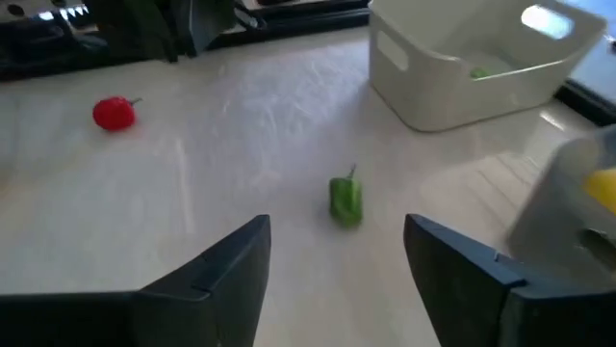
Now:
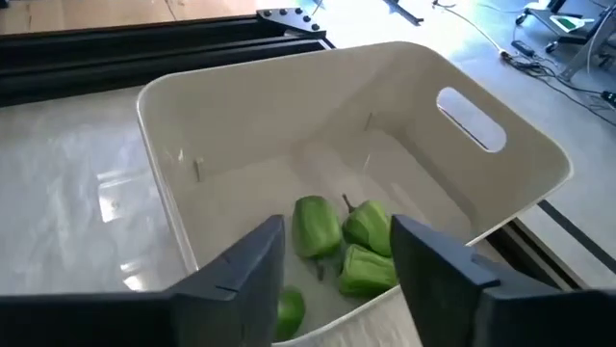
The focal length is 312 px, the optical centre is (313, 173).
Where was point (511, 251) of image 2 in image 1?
[577, 103]
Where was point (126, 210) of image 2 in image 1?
[338, 81]
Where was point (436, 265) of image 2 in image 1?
on the gripper
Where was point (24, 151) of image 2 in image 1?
[279, 59]
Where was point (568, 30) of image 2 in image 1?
out of view
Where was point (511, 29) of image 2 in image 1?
out of view
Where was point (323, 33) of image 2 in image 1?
out of view
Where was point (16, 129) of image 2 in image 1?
[272, 51]
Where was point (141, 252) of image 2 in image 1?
[351, 95]
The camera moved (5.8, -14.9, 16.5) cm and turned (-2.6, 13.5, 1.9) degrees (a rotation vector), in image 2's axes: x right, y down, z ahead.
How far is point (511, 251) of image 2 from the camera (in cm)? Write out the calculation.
In image 1: (577, 103)
Lens distortion: small
Corrected for the turn = (577, 103) rotated by (2.6, -13.5, -1.9) degrees = (470, 93)
Shift in y = 93 - 251 = -158 px
Pixels from centre = 93 - 173 = -80 px
Depth = (focal length * move down - pixels from centre * move ahead) / shift = (312 * (-14.9) - (-80) * 16.5) / (-158) = (-4648.8 - (-1320)) / (-158) = -3328.8 / (-158) = 21.1 cm
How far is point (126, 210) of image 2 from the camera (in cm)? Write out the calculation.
In image 1: (338, 81)
Lens distortion: small
Corrected for the turn = (338, 81) rotated by (2.6, -13.5, -1.9) degrees = (260, 65)
Shift in y = 65 - 210 = -145 px
Pixels from centre = 65 - 173 = -108 px
Depth = (focal length * move down - pixels from centre * move ahead) / shift = (312 * (-14.9) - (-108) * 16.5) / (-145) = (-4648.8 - (-1782)) / (-145) = -2866.8 / (-145) = 19.8 cm
